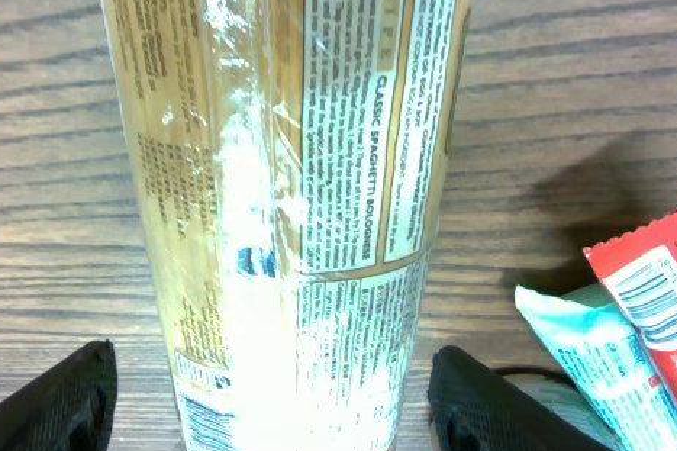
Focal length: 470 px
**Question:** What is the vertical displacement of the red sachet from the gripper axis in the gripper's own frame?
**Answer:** From the hand camera's perspective, the red sachet is offset from the gripper centerline by 0.7cm up.

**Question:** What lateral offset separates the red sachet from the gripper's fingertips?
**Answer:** The left/right displacement of the red sachet relative to the tool tip is 9.6cm to the right.

